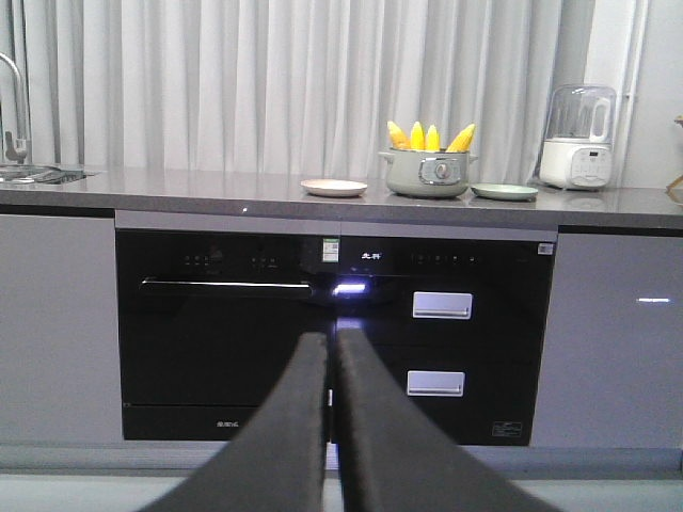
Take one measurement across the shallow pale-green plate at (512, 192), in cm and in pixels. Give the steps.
True span ≈ 17.6 cm
Endpoints: (473, 192), (537, 192)
Apparent span = 537 - 473 = 64 px
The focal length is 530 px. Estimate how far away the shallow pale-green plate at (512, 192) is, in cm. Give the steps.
Depth = focal length × true span / apparent span = 530 × 17.6 / 64 = 145.8 cm
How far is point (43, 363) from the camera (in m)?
1.41
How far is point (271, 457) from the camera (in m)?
0.07
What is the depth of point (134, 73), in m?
1.88
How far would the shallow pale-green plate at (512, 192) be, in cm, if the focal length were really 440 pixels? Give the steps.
Depth = focal length × true span / apparent span = 440 × 17.6 / 64 = 121.0 cm
